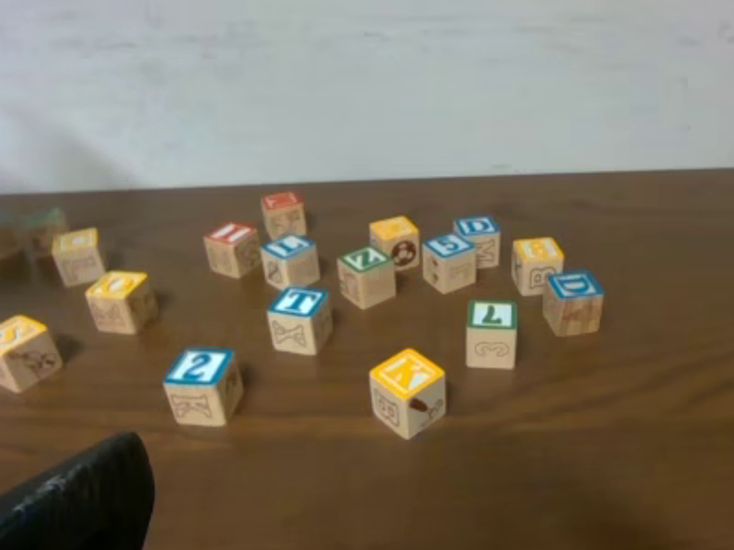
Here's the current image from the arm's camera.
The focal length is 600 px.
Q: Euclidean distance, fingertips → the block @ [409, 401]? I need it in cm.
A: Roughly 21.2 cm
Q: Euclidean distance, fingertips → the plain yellow-faced cube @ [536, 262]? I need it in cm.
A: Roughly 33.3 cm
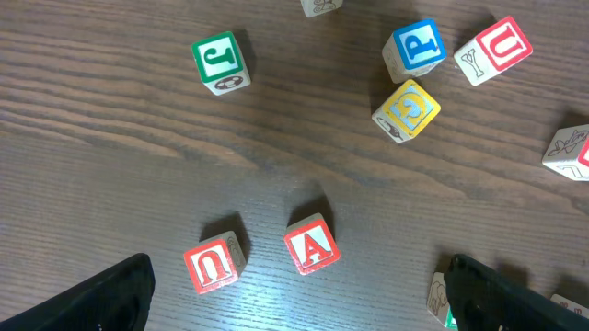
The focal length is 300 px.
Q: Euclidean distance, fingertips → the wooden cube @ [409, 109]? I need it in cm.
A: Roughly 14.8 cm
Q: Euclidean distance, fingertips → the block @ [500, 46]? I need it in cm.
A: Roughly 20.9 cm
